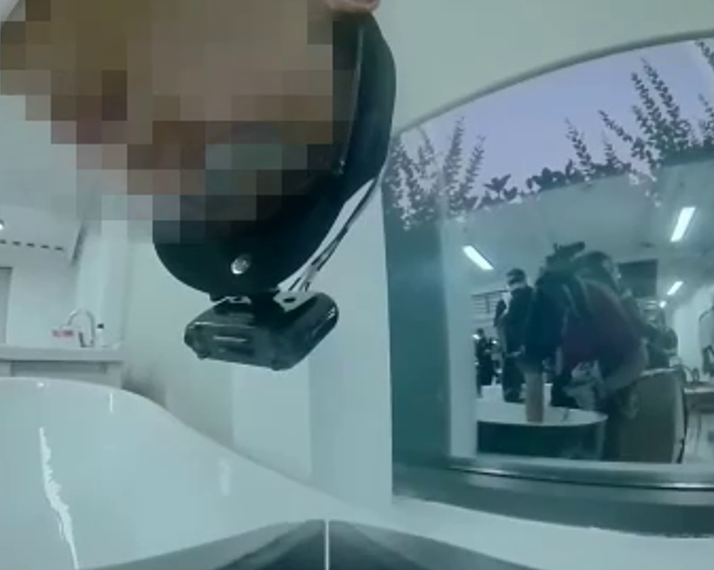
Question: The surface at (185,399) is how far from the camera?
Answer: The camera is 94.1cm from the surface at (185,399).

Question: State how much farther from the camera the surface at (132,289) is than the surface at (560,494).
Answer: Close to 122.7cm.

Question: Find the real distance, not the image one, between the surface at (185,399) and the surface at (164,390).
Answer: ~22.5cm

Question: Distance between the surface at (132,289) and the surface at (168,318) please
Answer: I'd say 70.7cm.

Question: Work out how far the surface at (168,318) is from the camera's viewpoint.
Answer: That's 115.3cm.

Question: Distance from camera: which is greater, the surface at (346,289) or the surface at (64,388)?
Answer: The surface at (64,388) is the farther one.

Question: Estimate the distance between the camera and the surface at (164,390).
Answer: Around 107.6cm.

